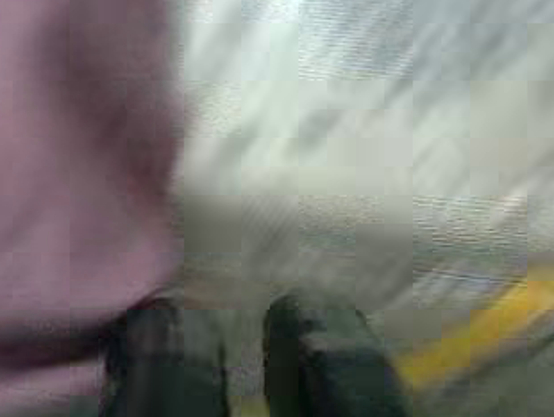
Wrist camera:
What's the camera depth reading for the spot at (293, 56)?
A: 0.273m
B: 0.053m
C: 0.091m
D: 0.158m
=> D
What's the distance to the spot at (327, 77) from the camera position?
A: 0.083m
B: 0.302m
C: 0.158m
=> C
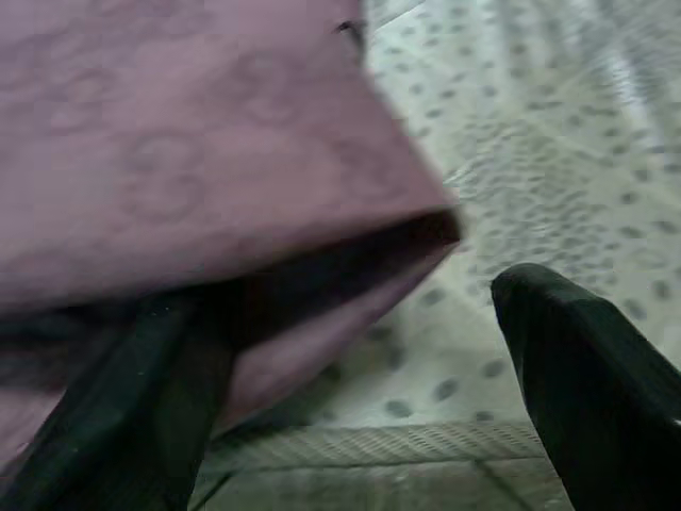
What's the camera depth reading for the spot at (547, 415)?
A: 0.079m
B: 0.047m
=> A
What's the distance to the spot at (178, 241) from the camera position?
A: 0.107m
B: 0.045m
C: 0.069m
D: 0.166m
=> C
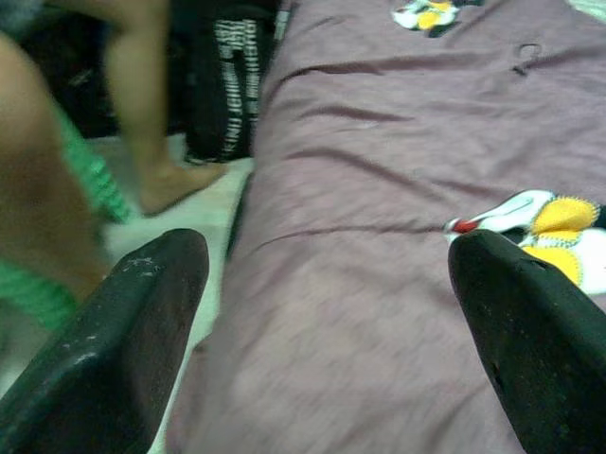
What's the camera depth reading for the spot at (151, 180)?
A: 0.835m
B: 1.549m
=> A
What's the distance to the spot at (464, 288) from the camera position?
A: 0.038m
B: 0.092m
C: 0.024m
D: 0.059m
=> B
